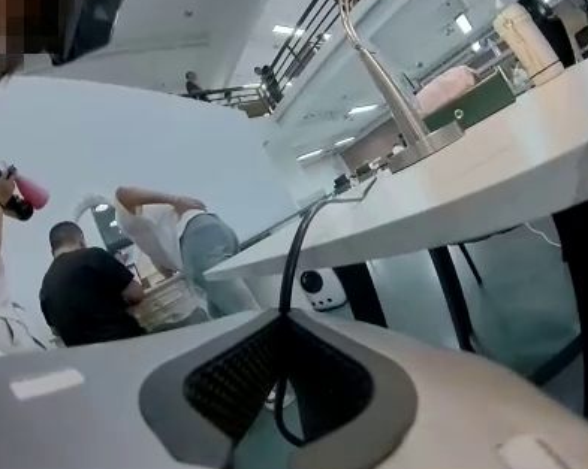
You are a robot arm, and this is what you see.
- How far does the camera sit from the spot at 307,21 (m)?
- 2.953 metres
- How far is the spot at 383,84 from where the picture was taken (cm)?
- 33.6 centimetres
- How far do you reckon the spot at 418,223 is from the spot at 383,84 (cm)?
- 38.8 centimetres
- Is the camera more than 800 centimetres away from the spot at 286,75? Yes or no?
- no
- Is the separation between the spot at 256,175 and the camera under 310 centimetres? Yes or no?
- yes
